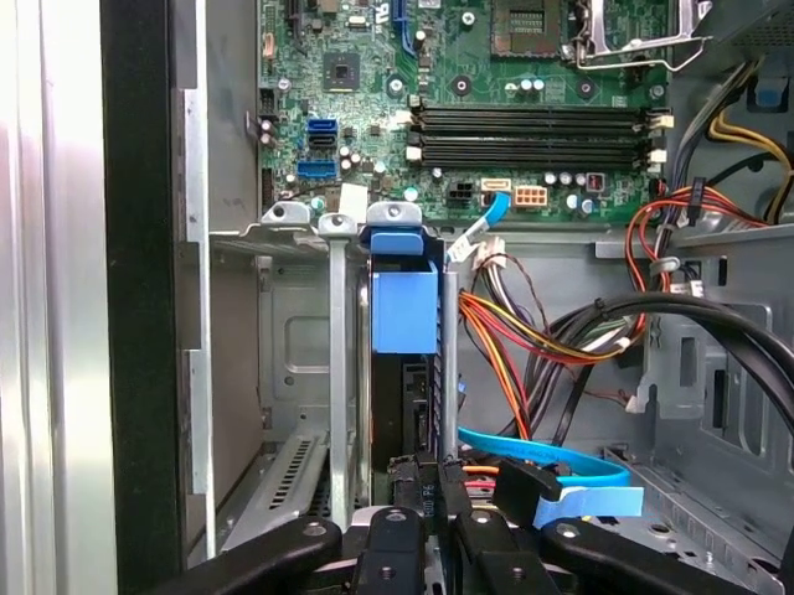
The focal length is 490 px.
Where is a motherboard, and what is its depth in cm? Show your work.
Position in the image: (437, 104)
Endpoints: (259, 112), (664, 112)
Size in the image = 664 - 259 = 405 px
Physical size ≈ 23.5 cm
Distance = focal length × physical size / size in the image = 490 × 23.5 / 405 = 28.4 cm
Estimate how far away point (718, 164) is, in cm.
30.8
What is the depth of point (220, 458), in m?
0.22
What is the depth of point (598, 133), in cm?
29.0
